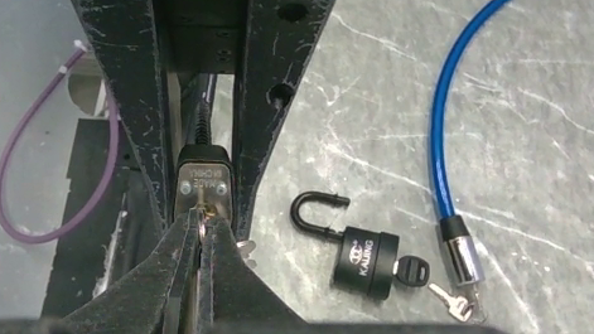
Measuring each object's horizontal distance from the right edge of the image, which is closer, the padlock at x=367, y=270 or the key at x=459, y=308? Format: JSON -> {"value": "the key"}
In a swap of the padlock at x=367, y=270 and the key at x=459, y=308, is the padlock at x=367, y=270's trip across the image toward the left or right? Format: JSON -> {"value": "right"}
